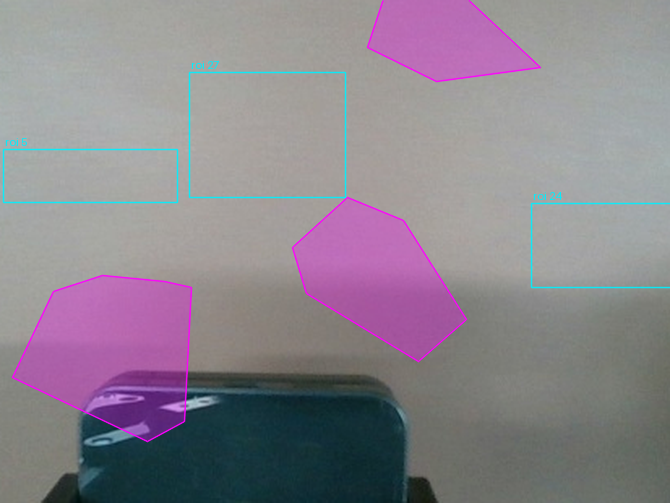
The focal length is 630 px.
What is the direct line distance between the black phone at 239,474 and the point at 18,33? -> Close to 177 millimetres.
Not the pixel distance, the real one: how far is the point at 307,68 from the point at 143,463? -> Approximately 155 millimetres.
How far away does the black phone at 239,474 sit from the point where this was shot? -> About 132 millimetres.
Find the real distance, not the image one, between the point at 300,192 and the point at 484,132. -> Approximately 74 millimetres.
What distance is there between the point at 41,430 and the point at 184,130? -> About 125 millimetres apart.
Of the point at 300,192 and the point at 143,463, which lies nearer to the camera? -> The point at 143,463 is closer to the camera.
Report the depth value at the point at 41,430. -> Maybe 227 millimetres.
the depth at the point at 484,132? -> About 244 millimetres from the camera.
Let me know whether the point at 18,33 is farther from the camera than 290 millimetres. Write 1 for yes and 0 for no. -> 0
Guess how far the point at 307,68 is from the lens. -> It's roughly 233 millimetres from the lens.
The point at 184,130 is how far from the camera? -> Looks like 228 millimetres.
